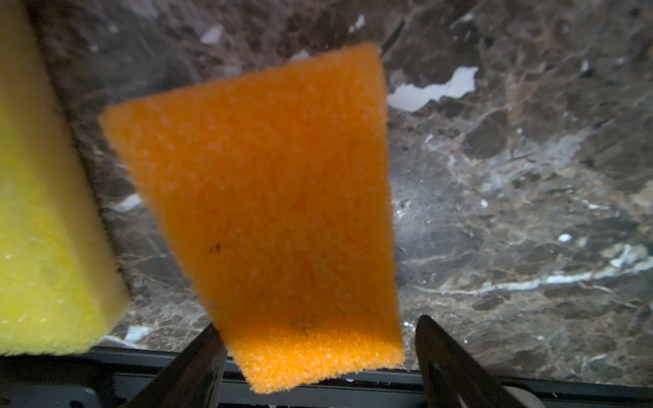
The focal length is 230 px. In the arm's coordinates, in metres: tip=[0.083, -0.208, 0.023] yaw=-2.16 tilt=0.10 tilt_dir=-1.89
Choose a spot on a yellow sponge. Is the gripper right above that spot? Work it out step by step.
Yellow sponge: pixel (64, 298)
Where the gripper would land: (317, 329)
Offset right in the picture ≈ -0.084 m
Offset up in the picture ≈ 0.026 m
Picture right, in the arm's axes = (cos(yaw), sin(yaw)) = (cos(-2.16), sin(-2.16)) = (-0.556, -0.831)
Picture up, in the arm's axes = (-sin(yaw), cos(yaw)) = (0.831, -0.556)
Move = offset right · picture right + offset up · picture up = -0.084 · (-0.556, -0.831) + 0.026 · (0.831, -0.556) = (0.068, 0.055) m
Goal = tip + move = (0.083, -0.208) + (0.068, 0.055) = (0.151, -0.153) m
Length of the move = √(0.068² + 0.055²) = 0.087 m
Lined up (within 0.02 m)? 0.087 ≥ 0.02, so no
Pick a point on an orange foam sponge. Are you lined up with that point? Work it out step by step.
Orange foam sponge: pixel (255, 156)
Where the gripper would land: (317, 329)
Offset right in the picture ≈ -0.016 m
Offset up in the picture ≈ 0.070 m
Picture right, in the arm's axes = (cos(yaw), sin(yaw)) = (cos(-2.16), sin(-2.16)) = (-0.556, -0.831)
Picture up, in the arm's axes = (-sin(yaw), cos(yaw)) = (0.831, -0.556)
Move = offset right · picture right + offset up · picture up = -0.016 · (-0.556, -0.831) + 0.070 · (0.831, -0.556) = (0.067, -0.026) m
Goal = tip + move = (0.083, -0.208) + (0.067, -0.026) = (0.150, -0.234) m
Length of the move = √(0.067² + (-0.026)²) = 0.072 m
Lined up (within 0.02 m)? 0.072 ≥ 0.02, so no
